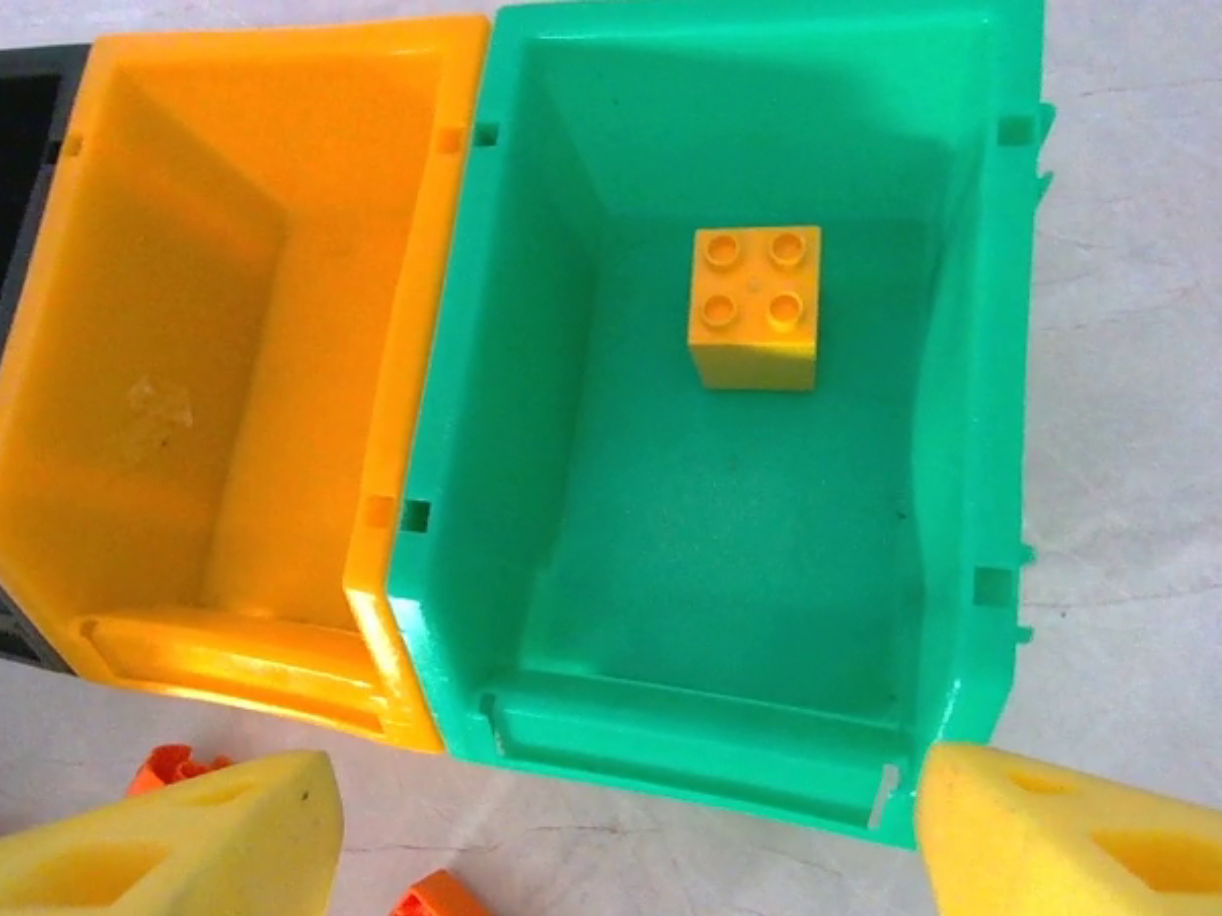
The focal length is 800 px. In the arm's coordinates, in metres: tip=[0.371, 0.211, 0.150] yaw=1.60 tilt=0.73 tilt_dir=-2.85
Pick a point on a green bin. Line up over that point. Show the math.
Green bin: pixel (947, 406)
Going straight down, the gripper lands at: (715, 738)
Offset right in the image ~ 0.054 m
Offset up in the image ~ 0.067 m
Image right, in the arm's axes = (cos(yaw), sin(yaw)) = (cos(1.60), sin(1.60)) = (-0.029, 1.000)
Image up, in the arm's axes = (-sin(yaw), cos(yaw)) = (-1.000, -0.029)
Move = offset right * image right + offset up * image up = 0.054 * (-0.029, 1.000) + 0.067 * (-1.000, -0.029) = (-0.069, 0.052) m
Target = tip + move = (0.371, 0.211) + (-0.069, 0.052) = (0.302, 0.263) m
Distance to move = sqrt((-0.069)**2 + 0.052**2) = 0.086 m
Lined up to begin with (within 0.02 m)? 0.086 >= 0.02, so no
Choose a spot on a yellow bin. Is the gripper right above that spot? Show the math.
Yellow bin: pixel (177, 365)
Going straight down, the gripper lands at: (715, 738)
Offset right in the image ~ -0.162 m
Offset up in the image ~ 0.109 m
Image right, in the arm's axes = (cos(yaw), sin(yaw)) = (cos(1.60), sin(1.60)) = (-0.029, 1.000)
Image up, in the arm's axes = (-sin(yaw), cos(yaw)) = (-1.000, -0.029)
Move = offset right * image right + offset up * image up = -0.162 * (-0.029, 1.000) + 0.109 * (-1.000, -0.029) = (-0.104, -0.165) m
Target = tip + move = (0.371, 0.211) + (-0.104, -0.165) = (0.267, 0.046) m
Distance to move = sqrt((-0.104)**2 + (-0.165)**2) = 0.195 m
Lined up (within 0.02 m)? 0.195 >= 0.02, so no
